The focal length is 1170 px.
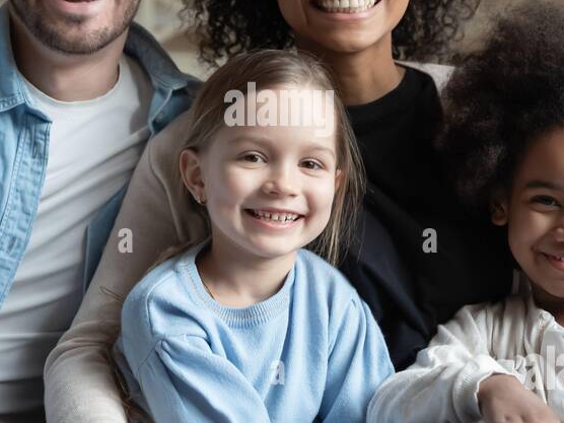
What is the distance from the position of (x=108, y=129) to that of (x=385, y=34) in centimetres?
37

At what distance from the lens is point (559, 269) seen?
4.28 feet

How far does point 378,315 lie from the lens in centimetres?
139

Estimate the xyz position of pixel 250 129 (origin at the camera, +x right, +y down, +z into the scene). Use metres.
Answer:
(-0.03, -0.08, 1.21)

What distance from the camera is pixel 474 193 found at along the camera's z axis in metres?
1.38

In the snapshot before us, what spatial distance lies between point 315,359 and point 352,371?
0.14 feet

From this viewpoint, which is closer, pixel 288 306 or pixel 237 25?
pixel 288 306

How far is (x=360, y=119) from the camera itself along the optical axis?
1437mm

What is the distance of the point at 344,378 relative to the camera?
1.27 m

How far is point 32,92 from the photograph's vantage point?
144cm

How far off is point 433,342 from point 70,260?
0.44 m

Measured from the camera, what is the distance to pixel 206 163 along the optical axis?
4.11 ft

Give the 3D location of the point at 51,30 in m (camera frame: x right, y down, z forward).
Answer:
(-0.28, -0.22, 1.39)

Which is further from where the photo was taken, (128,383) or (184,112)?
(184,112)

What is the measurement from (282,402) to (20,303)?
37 cm

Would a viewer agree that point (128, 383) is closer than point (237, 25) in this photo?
Yes

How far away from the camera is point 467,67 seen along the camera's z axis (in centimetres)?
146

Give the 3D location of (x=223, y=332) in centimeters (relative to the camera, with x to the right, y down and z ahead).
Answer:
(-6, 12, 122)

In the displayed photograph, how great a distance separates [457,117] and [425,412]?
38 cm

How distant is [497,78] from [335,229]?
27 cm

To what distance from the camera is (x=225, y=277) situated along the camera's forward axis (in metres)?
1.26
